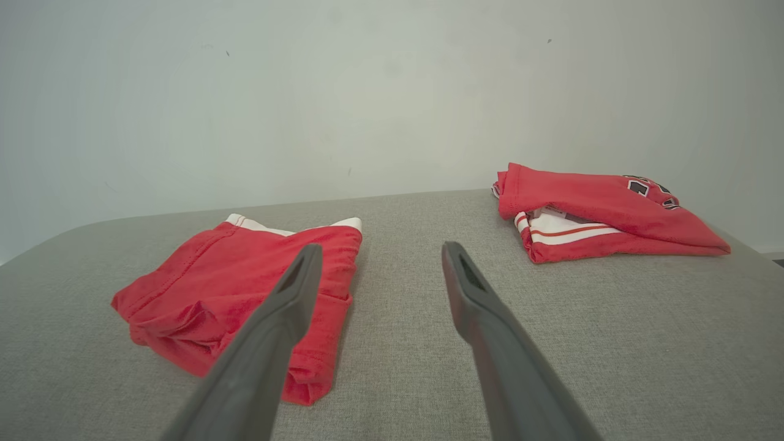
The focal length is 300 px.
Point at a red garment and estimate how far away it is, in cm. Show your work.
Position in the image: (586, 215)
Endpoints: (499, 210), (714, 232)
Apparent span = √((714 − 499)² + (232 − 210)²) = 216 px
True span ≈ 20.9 cm
Distance = focal length × true span ÷ apparent span = 300 × 20.9 ÷ 216 = 29.0 cm
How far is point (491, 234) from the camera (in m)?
0.334
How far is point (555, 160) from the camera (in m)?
0.592
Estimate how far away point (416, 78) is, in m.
0.538
